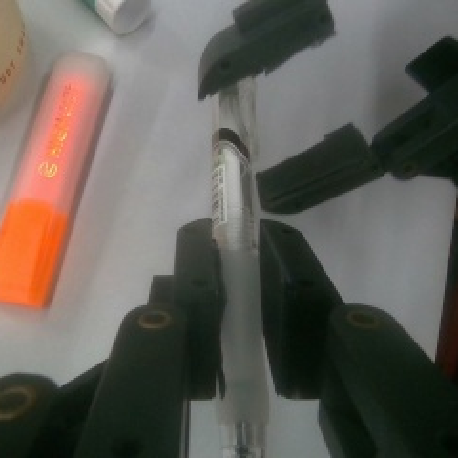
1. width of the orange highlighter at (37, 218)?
About 0.025 m.
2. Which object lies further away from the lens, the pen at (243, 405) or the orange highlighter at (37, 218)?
The orange highlighter.
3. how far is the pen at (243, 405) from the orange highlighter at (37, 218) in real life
About 0.117 m.
